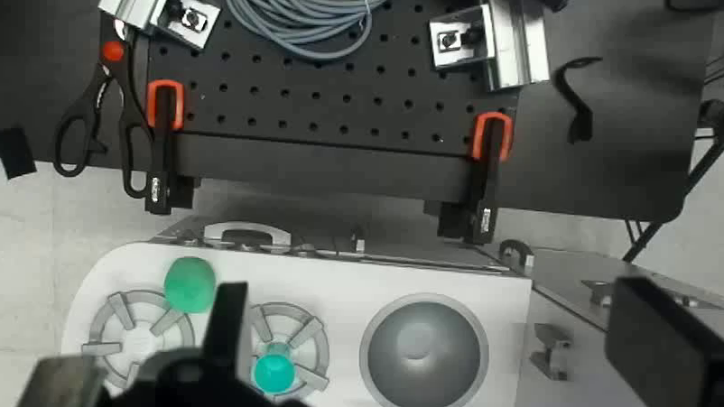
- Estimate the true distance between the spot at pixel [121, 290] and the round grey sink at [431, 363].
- 41.3 centimeters.
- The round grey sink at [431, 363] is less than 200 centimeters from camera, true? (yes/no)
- Yes.
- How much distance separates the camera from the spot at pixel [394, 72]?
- 81.4 centimeters.
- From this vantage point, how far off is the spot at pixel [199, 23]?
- 78.6 centimeters.
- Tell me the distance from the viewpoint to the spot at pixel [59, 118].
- 79.4 centimeters.
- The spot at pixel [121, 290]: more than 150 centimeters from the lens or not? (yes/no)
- No.
